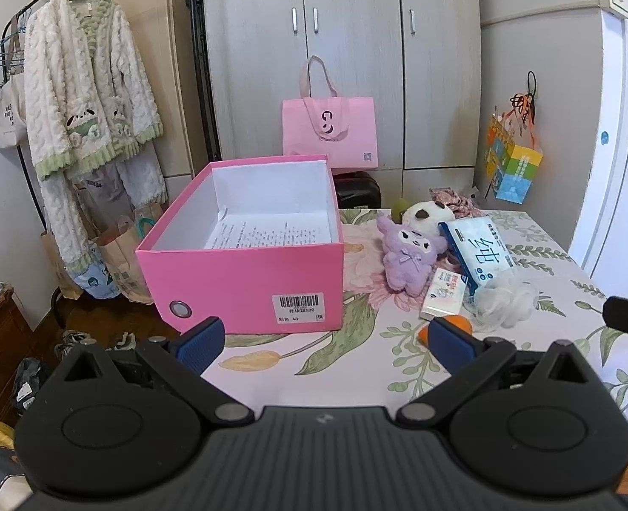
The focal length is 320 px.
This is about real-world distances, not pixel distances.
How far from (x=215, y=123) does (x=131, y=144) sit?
0.341 m

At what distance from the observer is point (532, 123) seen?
75.7 centimetres

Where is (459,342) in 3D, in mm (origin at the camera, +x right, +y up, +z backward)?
(52, -32, -103)

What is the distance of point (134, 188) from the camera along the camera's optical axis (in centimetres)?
114.6

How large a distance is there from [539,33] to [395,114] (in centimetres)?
63.9

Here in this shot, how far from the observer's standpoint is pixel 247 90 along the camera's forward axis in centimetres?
100.4

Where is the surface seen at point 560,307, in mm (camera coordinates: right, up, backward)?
(321, -72, -318)

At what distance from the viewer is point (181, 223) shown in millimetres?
391

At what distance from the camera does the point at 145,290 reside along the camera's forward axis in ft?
3.628

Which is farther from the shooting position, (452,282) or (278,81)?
(278,81)

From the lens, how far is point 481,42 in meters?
0.965

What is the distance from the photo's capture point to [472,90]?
1.041 metres

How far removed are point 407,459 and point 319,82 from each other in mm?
1160

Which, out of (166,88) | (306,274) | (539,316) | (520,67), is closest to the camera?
(306,274)

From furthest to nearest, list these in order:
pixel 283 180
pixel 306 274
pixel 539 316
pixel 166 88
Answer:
pixel 166 88 → pixel 283 180 → pixel 539 316 → pixel 306 274

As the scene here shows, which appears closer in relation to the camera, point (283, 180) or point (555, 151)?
point (283, 180)

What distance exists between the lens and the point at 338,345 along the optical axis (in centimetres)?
31.8

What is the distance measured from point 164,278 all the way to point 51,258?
133.0 cm

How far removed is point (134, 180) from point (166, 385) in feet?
4.301

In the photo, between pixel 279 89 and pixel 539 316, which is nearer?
pixel 539 316

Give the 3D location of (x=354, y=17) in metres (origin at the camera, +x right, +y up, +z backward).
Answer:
(0.136, 0.831, -0.880)

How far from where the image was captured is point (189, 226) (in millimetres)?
422

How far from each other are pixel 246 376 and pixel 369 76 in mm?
1080
